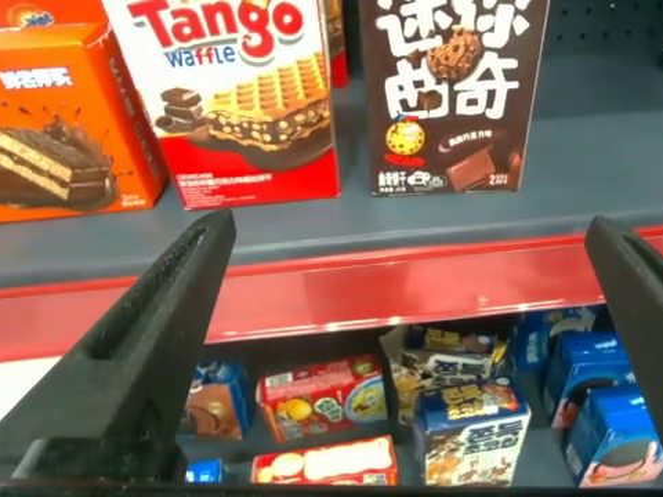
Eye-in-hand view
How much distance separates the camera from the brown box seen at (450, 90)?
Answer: Roughly 22.5 cm
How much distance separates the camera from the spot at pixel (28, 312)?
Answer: Roughly 23.9 cm
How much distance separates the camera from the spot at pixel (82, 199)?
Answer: Roughly 27.7 cm
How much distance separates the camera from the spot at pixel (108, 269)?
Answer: Roughly 24.4 cm
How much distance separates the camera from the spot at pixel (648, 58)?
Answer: Roughly 42.1 cm
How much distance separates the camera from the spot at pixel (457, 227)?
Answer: Roughly 23.1 cm
